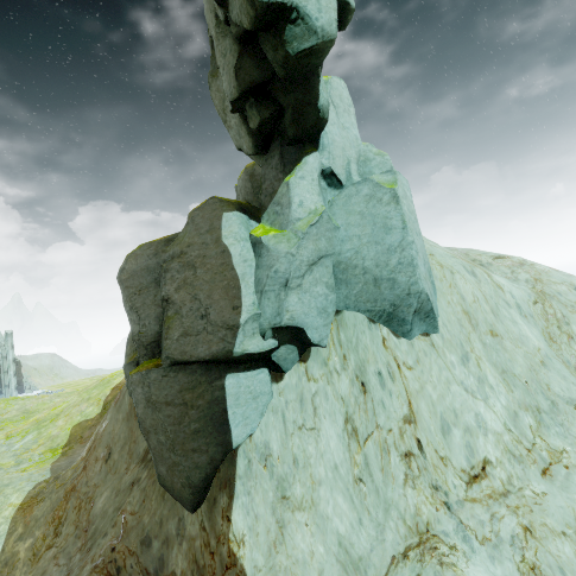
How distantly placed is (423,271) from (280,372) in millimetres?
6705

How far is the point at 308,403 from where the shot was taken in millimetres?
14737

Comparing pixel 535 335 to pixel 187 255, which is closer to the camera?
pixel 187 255

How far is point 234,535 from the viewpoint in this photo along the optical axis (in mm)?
13610

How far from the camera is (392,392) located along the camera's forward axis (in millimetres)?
13996

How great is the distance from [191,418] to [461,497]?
9.13 metres

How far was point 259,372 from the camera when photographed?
15.1 m

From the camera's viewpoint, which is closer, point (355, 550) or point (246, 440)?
point (355, 550)

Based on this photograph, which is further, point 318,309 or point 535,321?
point 535,321

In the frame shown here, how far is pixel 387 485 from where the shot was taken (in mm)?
13112

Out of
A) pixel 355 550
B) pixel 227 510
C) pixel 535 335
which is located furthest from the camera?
pixel 535 335

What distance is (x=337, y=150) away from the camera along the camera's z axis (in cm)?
1522

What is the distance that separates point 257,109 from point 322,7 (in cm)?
398

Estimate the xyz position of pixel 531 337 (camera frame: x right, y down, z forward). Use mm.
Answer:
(9404, 1868, 15655)

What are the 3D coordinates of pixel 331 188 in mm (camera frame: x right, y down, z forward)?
(1765, -4112, 15404)

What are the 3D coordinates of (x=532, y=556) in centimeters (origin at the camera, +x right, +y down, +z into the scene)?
(665, 729, 1155)

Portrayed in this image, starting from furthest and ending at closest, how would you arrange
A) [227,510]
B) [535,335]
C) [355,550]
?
[535,335], [227,510], [355,550]

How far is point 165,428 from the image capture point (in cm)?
1368

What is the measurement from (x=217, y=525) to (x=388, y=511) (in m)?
5.82

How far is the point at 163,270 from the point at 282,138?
707 cm

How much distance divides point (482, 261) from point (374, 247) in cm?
730

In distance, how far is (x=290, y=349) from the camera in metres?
15.0

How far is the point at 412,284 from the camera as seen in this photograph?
14.0 metres
